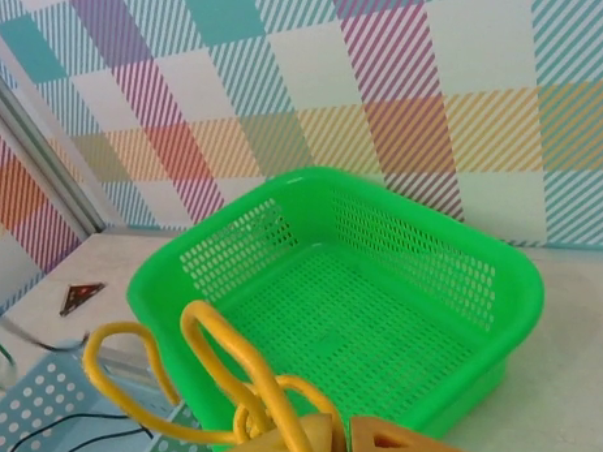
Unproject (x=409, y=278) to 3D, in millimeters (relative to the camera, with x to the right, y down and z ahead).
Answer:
(112, 54, 523)

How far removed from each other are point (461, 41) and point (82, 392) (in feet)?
1.680

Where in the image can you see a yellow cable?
(218, 357)

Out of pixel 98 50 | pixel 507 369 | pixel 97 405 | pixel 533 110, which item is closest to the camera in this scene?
pixel 507 369

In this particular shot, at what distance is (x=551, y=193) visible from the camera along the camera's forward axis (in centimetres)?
49.9

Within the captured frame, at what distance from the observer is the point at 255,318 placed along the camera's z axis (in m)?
0.577

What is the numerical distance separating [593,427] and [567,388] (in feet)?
0.121

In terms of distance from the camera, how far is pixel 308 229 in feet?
2.088

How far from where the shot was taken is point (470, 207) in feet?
1.831

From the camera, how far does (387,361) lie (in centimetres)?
46.4

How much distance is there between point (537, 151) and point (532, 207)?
66mm

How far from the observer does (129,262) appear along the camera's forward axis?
0.790 metres

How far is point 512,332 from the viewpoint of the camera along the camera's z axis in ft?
1.077

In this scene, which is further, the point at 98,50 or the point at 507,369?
the point at 98,50

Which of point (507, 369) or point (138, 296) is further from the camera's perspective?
point (138, 296)

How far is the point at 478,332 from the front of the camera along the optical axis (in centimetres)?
44.4

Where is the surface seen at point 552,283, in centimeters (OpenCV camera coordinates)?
(24.2, 5.5, 47.4)

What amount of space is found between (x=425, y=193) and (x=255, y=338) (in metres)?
0.248
